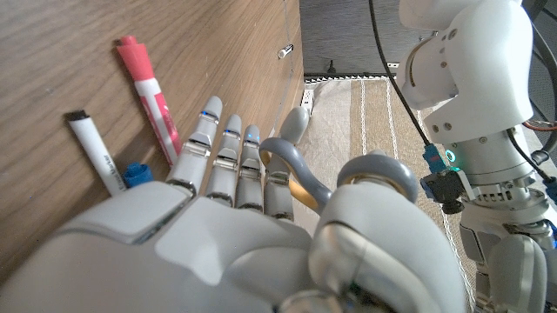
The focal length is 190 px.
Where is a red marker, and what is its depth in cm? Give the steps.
Pixel: (144, 83)
Endpoints: (142, 103), (162, 94)
Apparent span = √((162 - 142)² + (103 - 94)²) = 22 px
True span ≈ 1.8 cm
Distance = focal length · true span / apparent span = 190 · 1.8 / 22 = 15.5 cm
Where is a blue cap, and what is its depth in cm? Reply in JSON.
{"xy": [135, 175], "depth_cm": 16.0}
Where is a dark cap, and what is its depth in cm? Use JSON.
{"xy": [78, 116], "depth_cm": 12.3}
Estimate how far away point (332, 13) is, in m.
1.72
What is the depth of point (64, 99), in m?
0.12
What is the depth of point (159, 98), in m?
0.17
